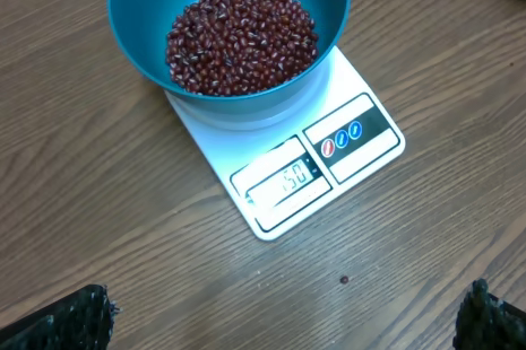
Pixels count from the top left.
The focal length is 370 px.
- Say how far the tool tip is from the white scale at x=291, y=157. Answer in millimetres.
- approx. 219 millimetres
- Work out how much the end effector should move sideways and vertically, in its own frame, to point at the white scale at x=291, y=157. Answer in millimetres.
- right: 1 millimetre and down: 49 millimetres
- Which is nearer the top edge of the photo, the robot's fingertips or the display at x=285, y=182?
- the display at x=285, y=182
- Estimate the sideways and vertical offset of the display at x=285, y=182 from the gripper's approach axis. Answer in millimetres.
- left: 4 millimetres and down: 66 millimetres
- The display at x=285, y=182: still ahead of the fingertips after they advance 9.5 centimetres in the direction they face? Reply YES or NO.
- YES
